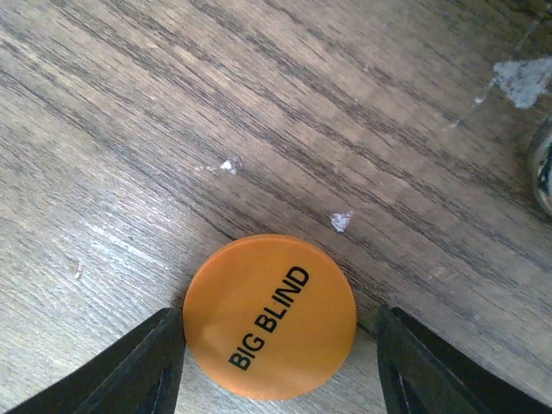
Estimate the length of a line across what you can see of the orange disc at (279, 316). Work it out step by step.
Physical size ~ 4.6 cm
Opposite edges: (184, 316), (355, 316)
Apparent size = 355 - 184 = 171 px
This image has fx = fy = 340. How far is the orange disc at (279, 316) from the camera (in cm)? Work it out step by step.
Distance = focal length * physical size / apparent size = 340 * 4.6 / 171 = 9.1 cm
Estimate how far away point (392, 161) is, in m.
0.089
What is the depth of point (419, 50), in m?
0.084
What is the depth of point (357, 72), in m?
0.085
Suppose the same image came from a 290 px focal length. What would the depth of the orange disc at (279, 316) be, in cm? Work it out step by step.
Distance = focal length * physical size / apparent size = 290 * 4.6 / 171 = 7.8 cm
